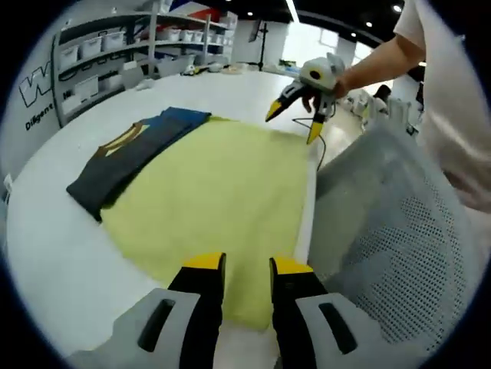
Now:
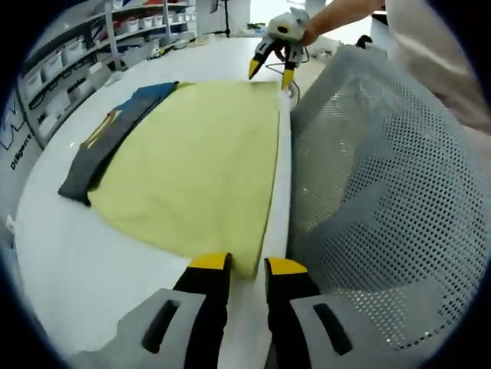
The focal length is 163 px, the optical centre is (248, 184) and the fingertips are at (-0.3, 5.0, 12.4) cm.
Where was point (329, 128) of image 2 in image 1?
[353, 204]
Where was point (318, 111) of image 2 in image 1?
[343, 181]
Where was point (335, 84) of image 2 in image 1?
[366, 158]
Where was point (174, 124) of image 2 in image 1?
[203, 162]
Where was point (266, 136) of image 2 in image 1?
[293, 196]
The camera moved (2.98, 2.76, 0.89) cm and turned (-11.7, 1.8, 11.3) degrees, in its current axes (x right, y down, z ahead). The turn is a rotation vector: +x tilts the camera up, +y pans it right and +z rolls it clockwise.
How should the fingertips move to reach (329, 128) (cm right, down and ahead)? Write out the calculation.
In image 1: (353, 204)
Lens distortion: too large to triangulate
Depth by eye ≈ 16.8 cm
Right of the camera ≈ 9.5 cm
Down from the camera ≈ -6.5 cm
From the fingertips = (right, down, depth) - fingertips = (9.5, -6.5, 16.8) - (-0.3, 5.0, 12.4) = (9.8, -11.5, 4.4) cm
Would closing now pinch that exact spot? no
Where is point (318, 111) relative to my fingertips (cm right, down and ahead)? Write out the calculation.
In image 1: (343, 181)
Lens distortion: too large to triangulate
Depth by eye ≈ 19.9 cm
Right of the camera ≈ 9.9 cm
Down from the camera ≈ -10.2 cm
From the fingertips = (right, down, depth) - fingertips = (9.9, -10.2, 19.9) - (-0.3, 5.0, 12.4) = (10.2, -15.2, 7.5) cm
Would closing now pinch that exact spot? no
